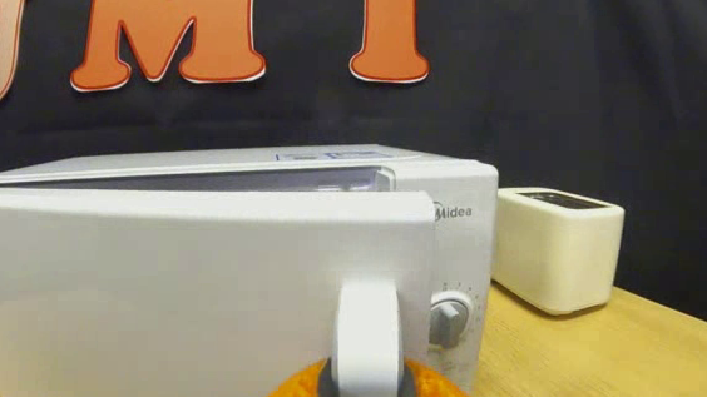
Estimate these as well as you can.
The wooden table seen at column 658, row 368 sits 0.289 m from the camera.
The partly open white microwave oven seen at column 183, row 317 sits 0.142 m from the camera.
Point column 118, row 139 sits 0.639 m from the camera.
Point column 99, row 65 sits 0.592 m from the camera.
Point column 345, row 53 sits 0.715 m from the camera.
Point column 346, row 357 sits 0.111 m from the camera.
